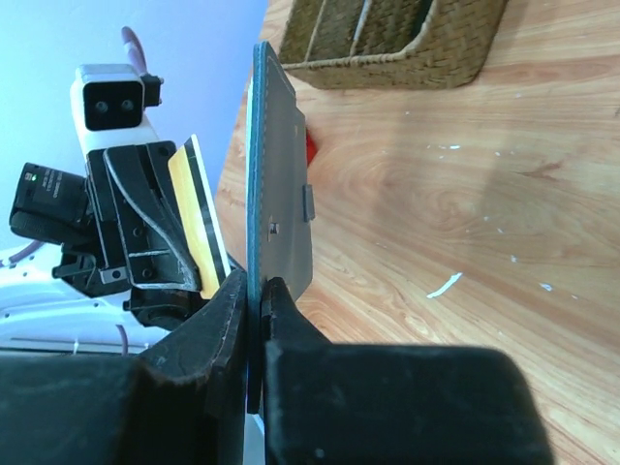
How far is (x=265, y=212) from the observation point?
4.81 inches

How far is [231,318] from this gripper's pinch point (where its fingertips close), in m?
0.049

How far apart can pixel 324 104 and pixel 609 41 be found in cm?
30.2

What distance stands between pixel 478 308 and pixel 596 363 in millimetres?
73

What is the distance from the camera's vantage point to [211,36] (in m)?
0.748

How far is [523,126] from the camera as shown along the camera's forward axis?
28.4 cm

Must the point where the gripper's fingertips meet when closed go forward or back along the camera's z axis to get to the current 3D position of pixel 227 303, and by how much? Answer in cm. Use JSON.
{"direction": "back", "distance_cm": 3.8}

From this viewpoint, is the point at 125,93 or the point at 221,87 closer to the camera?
the point at 125,93

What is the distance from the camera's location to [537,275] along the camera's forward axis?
25.8 cm

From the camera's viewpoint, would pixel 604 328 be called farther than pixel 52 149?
No

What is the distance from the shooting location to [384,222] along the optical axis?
377mm

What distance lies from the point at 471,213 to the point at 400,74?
0.416 feet

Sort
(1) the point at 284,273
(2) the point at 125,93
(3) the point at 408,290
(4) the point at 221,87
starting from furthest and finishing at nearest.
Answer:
1. (4) the point at 221,87
2. (3) the point at 408,290
3. (2) the point at 125,93
4. (1) the point at 284,273

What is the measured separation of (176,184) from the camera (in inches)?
9.34

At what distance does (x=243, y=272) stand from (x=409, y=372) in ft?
0.378

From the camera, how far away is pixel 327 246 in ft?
1.452

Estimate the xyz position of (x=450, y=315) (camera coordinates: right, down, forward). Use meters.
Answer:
(0.099, 0.058, 0.302)

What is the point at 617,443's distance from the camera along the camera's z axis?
21.2cm

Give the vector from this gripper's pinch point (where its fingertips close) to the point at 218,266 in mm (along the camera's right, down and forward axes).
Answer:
(-30, 1, 67)

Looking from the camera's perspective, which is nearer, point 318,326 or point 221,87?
point 318,326

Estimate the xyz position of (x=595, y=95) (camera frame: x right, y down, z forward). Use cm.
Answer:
(16.3, -7.9, 25.0)

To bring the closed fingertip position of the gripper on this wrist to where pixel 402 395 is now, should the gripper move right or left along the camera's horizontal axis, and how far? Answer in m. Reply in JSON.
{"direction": "right", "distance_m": 0.026}

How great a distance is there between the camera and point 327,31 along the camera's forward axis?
0.426 metres

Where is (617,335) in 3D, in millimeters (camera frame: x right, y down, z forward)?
(153, 52, 220)

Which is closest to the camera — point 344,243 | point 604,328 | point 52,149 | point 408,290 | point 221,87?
point 604,328

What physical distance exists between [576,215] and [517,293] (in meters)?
0.056

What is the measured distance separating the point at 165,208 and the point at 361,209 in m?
0.200
